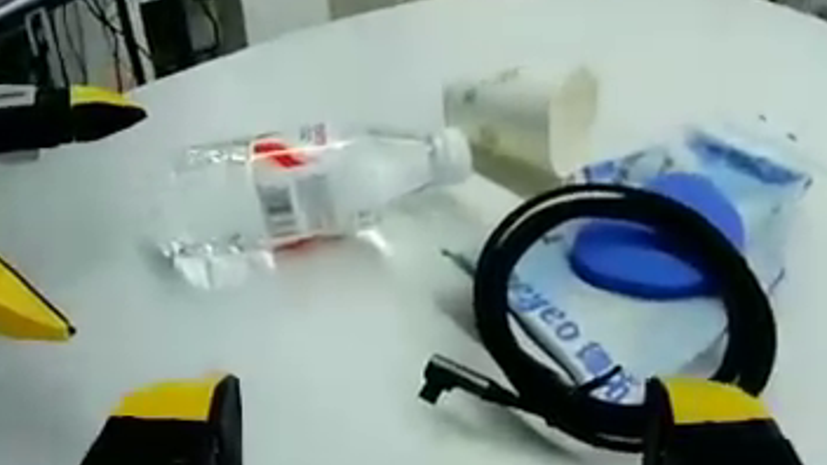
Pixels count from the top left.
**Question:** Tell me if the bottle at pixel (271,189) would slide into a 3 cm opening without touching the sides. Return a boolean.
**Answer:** false

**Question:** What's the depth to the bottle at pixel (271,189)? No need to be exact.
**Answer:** roughly 23 cm

